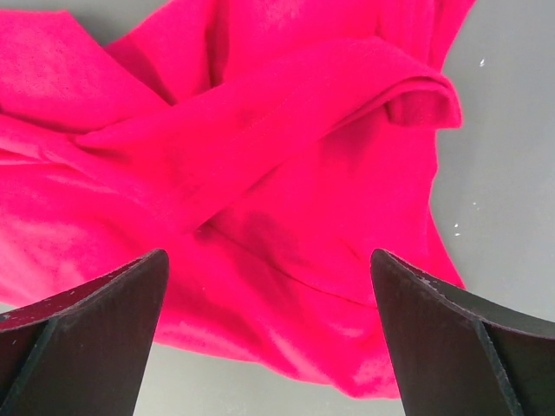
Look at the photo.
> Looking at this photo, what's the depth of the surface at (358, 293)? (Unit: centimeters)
18.3 cm
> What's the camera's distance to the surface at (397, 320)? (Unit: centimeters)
11.8 cm
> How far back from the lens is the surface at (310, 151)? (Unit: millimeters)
163 mm
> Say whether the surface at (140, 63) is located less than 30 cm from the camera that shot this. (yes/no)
yes
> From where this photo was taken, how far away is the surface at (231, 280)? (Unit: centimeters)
17.8 cm
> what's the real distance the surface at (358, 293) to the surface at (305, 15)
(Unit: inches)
5.5 in
